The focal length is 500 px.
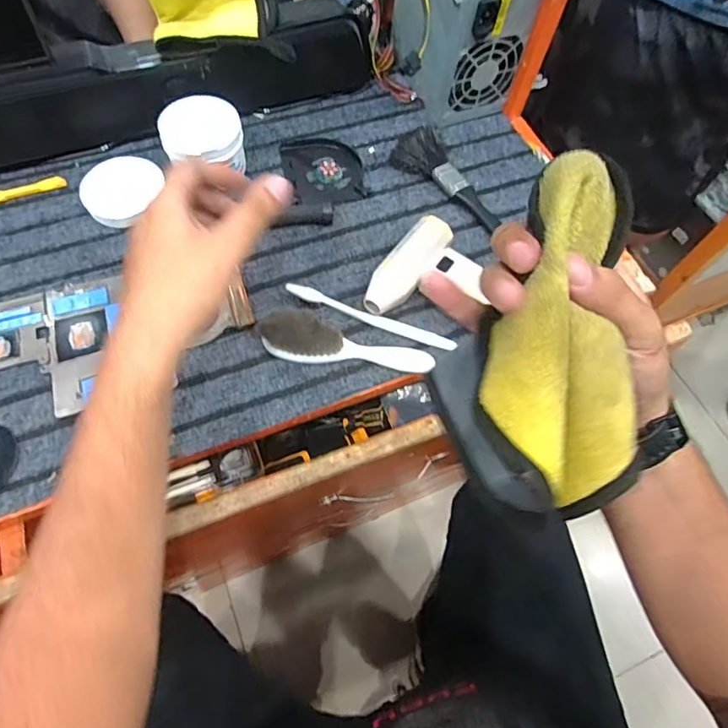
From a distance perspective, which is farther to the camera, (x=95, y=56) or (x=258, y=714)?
(x=258, y=714)

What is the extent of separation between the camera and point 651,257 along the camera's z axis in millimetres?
1085

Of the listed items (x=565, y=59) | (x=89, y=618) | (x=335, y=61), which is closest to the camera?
(x=89, y=618)

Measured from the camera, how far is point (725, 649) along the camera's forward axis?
320 mm

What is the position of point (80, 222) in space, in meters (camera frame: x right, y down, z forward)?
(-0.275, -0.138, 0.471)

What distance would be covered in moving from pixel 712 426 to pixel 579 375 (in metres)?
1.345

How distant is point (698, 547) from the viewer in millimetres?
307

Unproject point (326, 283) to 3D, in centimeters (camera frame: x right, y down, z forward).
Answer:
(-3.6, -7.6, 46.3)

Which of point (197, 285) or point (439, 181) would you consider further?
point (439, 181)

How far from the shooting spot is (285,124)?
1.808 ft

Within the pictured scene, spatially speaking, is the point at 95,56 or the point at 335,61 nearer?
the point at 95,56

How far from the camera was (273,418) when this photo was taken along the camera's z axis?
1.329ft

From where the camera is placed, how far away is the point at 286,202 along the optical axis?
12.31 inches

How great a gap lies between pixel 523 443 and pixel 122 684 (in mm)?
242

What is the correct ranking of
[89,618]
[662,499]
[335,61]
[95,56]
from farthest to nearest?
[335,61]
[95,56]
[662,499]
[89,618]

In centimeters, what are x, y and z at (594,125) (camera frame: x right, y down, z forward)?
(31.2, -32.4, 67.8)

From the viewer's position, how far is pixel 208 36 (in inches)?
18.41

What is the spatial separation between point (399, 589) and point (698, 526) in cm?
85.8

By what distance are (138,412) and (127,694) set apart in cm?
15.1

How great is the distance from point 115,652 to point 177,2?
1.893ft

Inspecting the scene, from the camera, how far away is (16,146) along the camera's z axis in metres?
0.484

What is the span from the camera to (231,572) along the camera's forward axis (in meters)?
1.066

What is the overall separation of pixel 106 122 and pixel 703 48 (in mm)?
653
